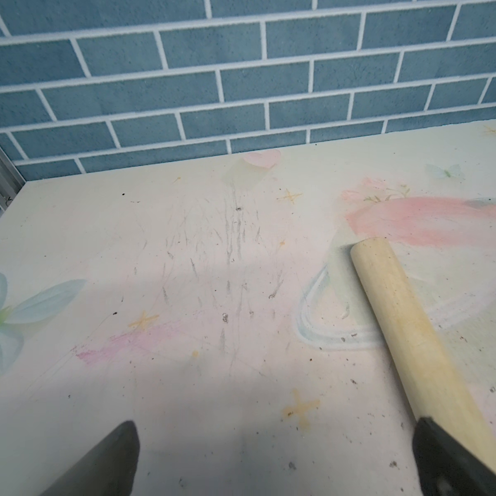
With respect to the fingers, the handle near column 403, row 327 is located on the right.
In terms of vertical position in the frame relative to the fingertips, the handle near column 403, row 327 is further up.
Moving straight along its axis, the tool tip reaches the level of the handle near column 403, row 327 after 0.09 metres.
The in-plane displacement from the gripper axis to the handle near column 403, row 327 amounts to 0.09 metres right and 0.03 metres down.
